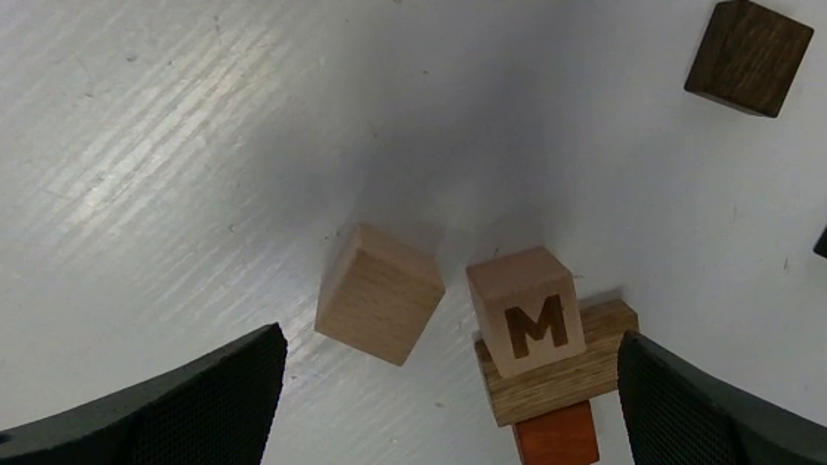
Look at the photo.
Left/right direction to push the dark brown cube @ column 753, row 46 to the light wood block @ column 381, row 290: left.
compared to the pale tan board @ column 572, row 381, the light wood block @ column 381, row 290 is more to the left in this shot.
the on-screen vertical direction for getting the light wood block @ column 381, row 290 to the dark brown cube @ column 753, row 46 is up
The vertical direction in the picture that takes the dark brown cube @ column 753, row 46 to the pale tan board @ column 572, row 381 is down.
